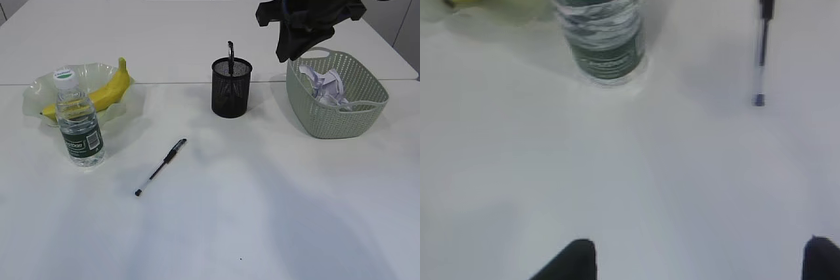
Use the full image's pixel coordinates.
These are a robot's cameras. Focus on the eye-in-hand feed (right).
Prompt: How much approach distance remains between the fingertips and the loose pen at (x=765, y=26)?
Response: 32.6 cm in the pointing direction.

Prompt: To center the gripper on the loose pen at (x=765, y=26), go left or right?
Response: Going by the photo, right.

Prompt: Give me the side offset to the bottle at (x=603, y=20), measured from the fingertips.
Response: For the bottle at (x=603, y=20): 6.0 cm left.

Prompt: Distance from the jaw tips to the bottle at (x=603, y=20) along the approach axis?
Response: Approximately 20.1 cm.

